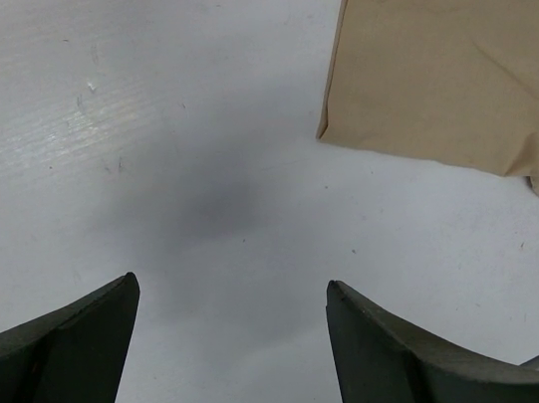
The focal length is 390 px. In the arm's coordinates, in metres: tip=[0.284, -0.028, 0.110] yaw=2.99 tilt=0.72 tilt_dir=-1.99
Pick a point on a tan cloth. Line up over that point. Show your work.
Tan cloth: at (450, 82)
Spot straight below the gripper: (201, 239)
Error right in the picture ≈ 0.166 m
Error up in the picture ≈ 0.102 m
Picture right, in the arm's axes = (cos(yaw), sin(yaw)) = (cos(2.99), sin(2.99)) = (-0.989, 0.151)
Picture up, in the arm's axes = (-sin(yaw), cos(yaw)) = (-0.151, -0.989)
Move = error right × picture right + error up × picture up = 0.166 × (-0.989, 0.151) + 0.102 × (-0.151, -0.989) = (-0.180, -0.076) m
Goal = tip + move = (0.284, -0.028) + (-0.180, -0.076) = (0.104, -0.104) m
Length of the move = √((-0.180)² + (-0.076)²) = 0.195 m
Lined up to begin with (within 0.02 m)? 0.195 ≥ 0.02, so no
